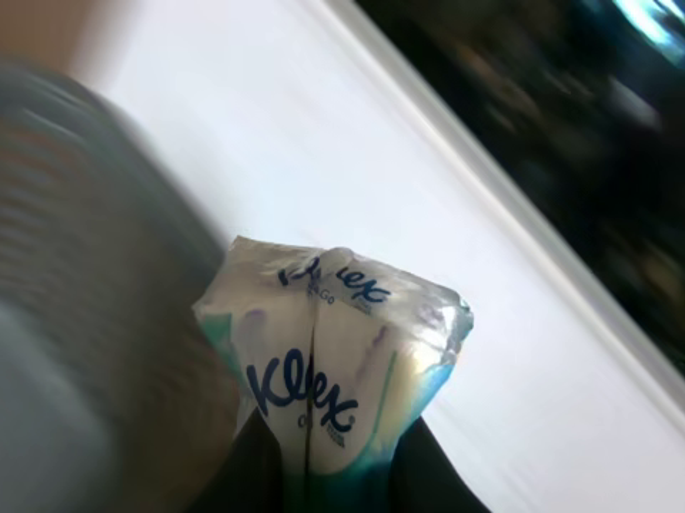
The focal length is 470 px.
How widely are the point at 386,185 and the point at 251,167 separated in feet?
0.557

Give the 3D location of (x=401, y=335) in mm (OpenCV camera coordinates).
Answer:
(9, 12, 69)

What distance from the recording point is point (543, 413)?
53.7cm

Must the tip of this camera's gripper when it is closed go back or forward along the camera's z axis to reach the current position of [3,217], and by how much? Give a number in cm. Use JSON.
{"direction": "forward", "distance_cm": 26.5}

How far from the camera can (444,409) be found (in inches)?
23.16

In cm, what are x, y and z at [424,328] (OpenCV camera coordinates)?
(1.3, 1.1, 7.3)

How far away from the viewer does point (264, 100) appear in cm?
52.0

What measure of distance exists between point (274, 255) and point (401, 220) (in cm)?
43.5

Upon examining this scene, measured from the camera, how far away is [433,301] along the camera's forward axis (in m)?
0.080

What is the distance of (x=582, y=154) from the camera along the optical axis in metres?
1.644

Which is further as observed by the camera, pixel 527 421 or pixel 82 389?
pixel 527 421

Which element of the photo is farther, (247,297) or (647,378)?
(647,378)

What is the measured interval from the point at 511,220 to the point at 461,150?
0.088 m

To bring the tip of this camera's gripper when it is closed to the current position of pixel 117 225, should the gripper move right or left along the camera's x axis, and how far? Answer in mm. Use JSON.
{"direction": "left", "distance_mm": 179}

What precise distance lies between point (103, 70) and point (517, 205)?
1.733ft

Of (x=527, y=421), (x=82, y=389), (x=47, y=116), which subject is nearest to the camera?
(x=47, y=116)

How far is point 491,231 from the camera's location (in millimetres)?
482

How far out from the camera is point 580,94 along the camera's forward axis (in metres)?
1.596

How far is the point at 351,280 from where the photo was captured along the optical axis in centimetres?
7.6

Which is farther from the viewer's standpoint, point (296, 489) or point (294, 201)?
point (294, 201)

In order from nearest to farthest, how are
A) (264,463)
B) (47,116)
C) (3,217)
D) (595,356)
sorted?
(264,463), (47,116), (3,217), (595,356)

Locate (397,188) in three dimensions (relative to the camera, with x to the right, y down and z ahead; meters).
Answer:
(0.058, -0.073, 0.501)

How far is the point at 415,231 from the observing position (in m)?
0.511

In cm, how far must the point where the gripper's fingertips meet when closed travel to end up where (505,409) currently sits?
52.1

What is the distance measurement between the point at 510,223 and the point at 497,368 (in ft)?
0.564

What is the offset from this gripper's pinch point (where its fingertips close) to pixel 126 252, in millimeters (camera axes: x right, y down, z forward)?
(-177, -37, 287)

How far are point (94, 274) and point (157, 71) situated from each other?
29.6 cm
